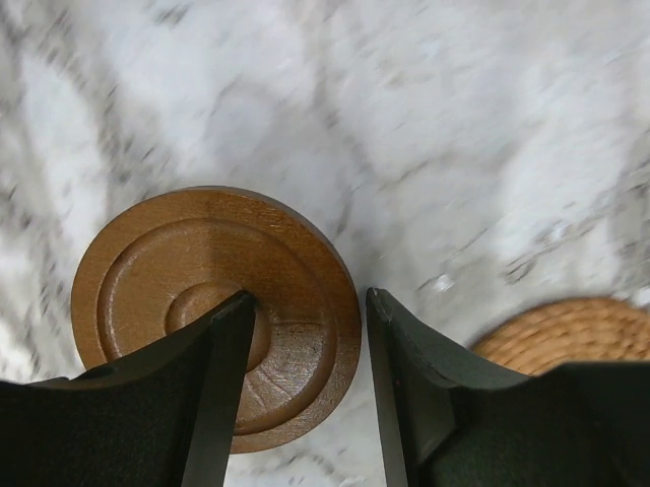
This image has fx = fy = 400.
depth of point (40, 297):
15.9 cm
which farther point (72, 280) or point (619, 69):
Point (72, 280)
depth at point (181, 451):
7.5 cm
